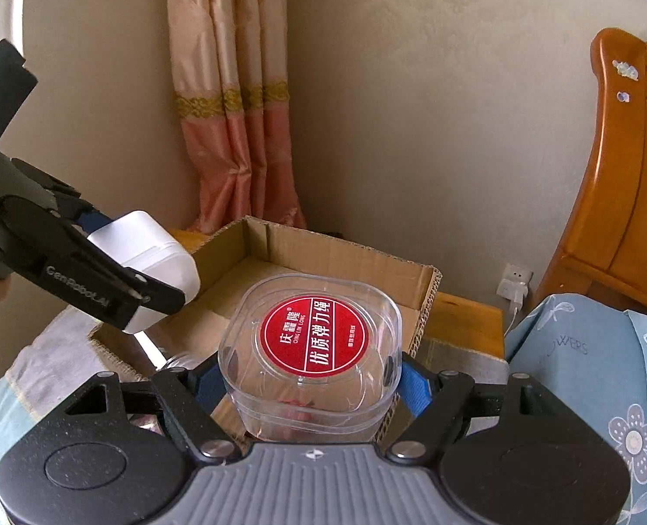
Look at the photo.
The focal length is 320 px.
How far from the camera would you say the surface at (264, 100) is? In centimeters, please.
64.5 cm
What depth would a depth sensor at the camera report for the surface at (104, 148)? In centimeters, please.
52.1 cm
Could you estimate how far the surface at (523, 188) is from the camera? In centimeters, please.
69.3 cm
